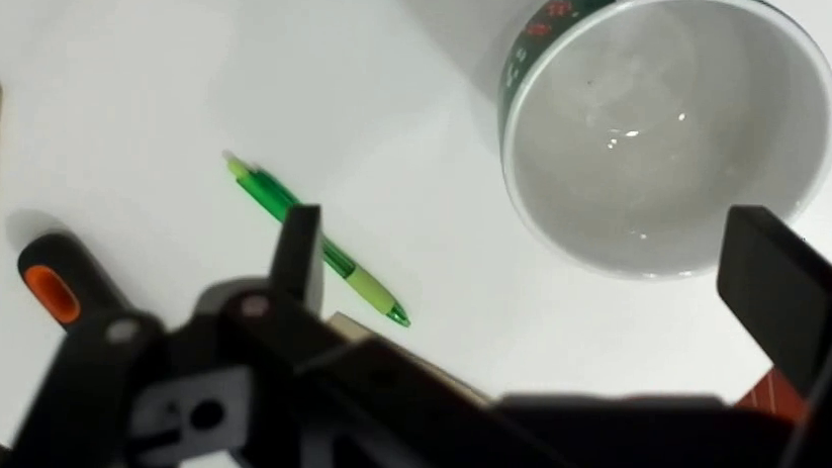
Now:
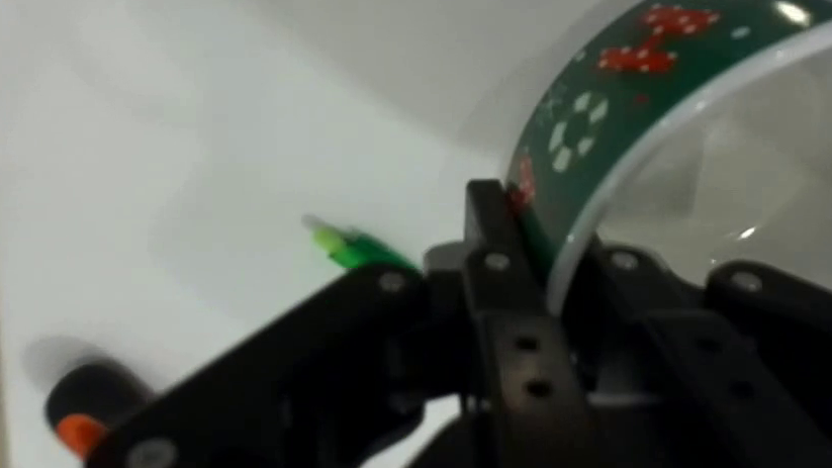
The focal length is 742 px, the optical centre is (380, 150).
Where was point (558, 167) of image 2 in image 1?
moved
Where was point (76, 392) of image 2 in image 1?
[42, 251]
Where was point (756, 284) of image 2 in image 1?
on the gripper
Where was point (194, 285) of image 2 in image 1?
[140, 187]
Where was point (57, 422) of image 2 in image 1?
[24, 270]
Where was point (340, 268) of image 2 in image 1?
[245, 192]
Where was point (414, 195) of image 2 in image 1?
[299, 148]
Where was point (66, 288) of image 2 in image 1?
[48, 176]
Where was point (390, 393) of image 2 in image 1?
on the gripper
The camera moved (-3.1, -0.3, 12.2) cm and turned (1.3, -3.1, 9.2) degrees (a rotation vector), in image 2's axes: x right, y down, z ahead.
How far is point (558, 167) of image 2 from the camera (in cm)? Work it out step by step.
Same point in image 1: it moved, so can't triangulate
Estimated depth ≈ 13.7 cm
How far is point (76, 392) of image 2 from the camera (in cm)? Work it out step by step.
Same point in image 1: (42, 251)
Lens distortion: small
Without the rotation = (42, 251) rotated by (-1.3, 3.1, -9.2) degrees = (109, 314)
Shift in y = 314 − 392 = -78 px
Pixels from centre = 314 − 150 = 164 px
Depth = (focal length × move down − pixels from centre × move ahead) ÷ shift = (742 × (-0.3) − 164 × 12.2) ÷ (-78) = (-222.6 − 2000.8) ÷ (-78) = -2223.4 ÷ (-78) = 28.5 cm
